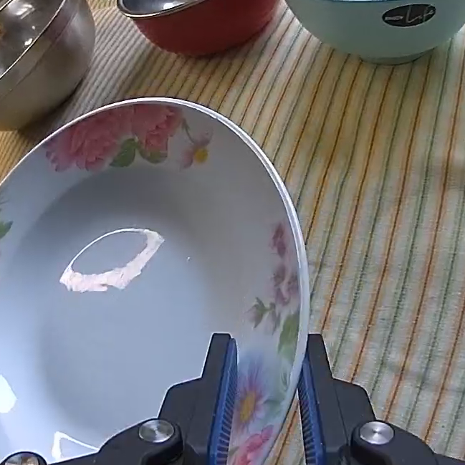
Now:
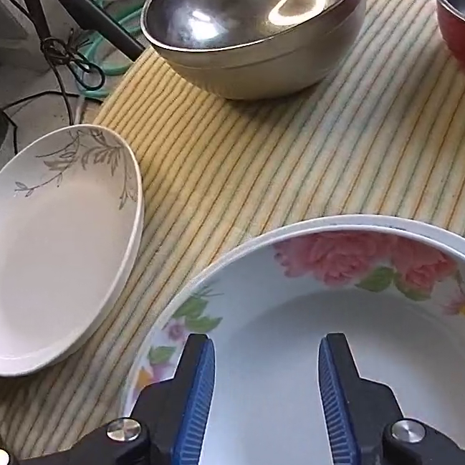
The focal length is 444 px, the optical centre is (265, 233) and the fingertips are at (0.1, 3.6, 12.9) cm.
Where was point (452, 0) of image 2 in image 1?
[135, 2]
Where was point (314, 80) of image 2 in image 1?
[66, 95]
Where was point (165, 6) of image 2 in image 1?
out of view
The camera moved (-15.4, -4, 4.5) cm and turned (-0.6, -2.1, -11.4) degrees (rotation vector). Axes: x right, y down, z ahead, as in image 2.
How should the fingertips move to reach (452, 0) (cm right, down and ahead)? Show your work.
Match in image 1: (135, 2)
Lens distortion: too large to triangulate
Depth ≈ 22.9 cm
Right of the camera ≈ 11.5 cm
Down from the camera ≈ -14.4 cm
Offset = (right, down, depth) − fingertips = (11.5, -14.4, 22.9) − (0.1, 3.6, 12.9) = (11.4, -18.0, 10.0) cm
Between the fingers? no
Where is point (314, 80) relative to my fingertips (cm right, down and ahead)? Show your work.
Match in image 1: (66, 95)
Lens distortion: too large to triangulate
Depth ≈ 25.4 cm
Right of the camera ≈ 2.9 cm
Down from the camera ≈ -9.2 cm
Offset = (right, down, depth) − fingertips = (2.9, -9.2, 25.4) − (0.1, 3.6, 12.9) = (2.8, -12.8, 12.5) cm
Between the fingers? no
